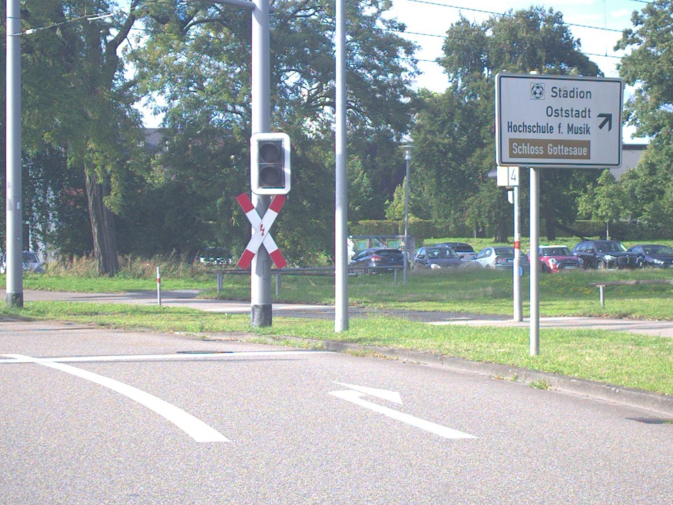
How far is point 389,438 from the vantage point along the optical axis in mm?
12083

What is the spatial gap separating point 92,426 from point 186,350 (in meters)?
9.21

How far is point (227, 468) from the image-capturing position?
10361 millimetres

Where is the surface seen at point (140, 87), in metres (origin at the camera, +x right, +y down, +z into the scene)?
(-5.52, -4.61, 44.88)

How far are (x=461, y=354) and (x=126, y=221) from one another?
29700 millimetres

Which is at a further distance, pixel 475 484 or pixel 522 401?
pixel 522 401

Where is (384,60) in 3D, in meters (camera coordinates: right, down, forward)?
(1.58, -6.33, 52.72)

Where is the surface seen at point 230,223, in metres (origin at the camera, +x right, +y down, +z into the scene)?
(-3.66, -1.00, 54.86)

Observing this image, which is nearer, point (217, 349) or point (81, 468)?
point (81, 468)

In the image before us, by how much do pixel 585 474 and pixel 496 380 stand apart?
7.15 metres

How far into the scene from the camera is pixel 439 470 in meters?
10.4

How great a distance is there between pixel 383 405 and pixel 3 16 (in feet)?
83.0

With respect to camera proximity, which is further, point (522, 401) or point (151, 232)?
point (151, 232)

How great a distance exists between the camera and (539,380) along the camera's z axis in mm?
16917

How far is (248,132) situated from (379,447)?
40.4 m

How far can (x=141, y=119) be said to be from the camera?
4445 cm

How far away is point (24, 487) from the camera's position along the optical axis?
9.44 m

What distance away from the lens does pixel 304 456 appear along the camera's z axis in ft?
36.2

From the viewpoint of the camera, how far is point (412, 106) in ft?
177

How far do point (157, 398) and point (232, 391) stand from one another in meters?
0.99

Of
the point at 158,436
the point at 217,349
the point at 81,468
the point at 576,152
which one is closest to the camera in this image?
the point at 81,468

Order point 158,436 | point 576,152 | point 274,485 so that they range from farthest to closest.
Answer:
point 576,152 > point 158,436 > point 274,485

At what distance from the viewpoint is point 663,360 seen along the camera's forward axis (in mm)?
18888
